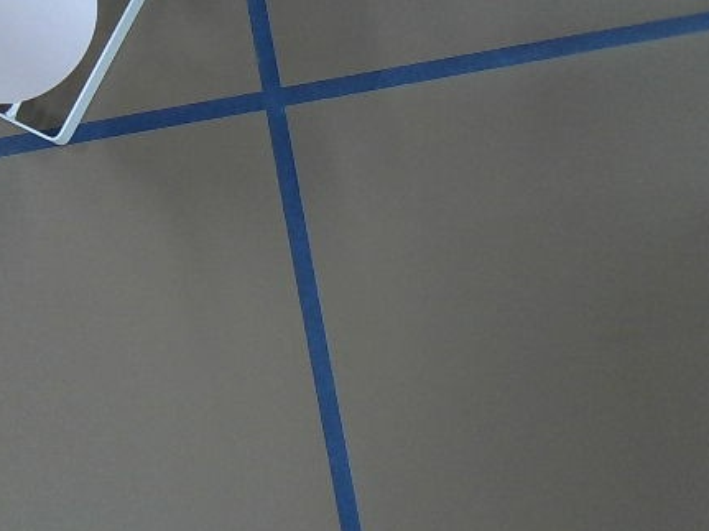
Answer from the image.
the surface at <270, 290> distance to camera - 15.5 inches
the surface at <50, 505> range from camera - 15.2 inches
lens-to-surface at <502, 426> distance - 15.7 inches
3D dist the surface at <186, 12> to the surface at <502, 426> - 10.6 inches
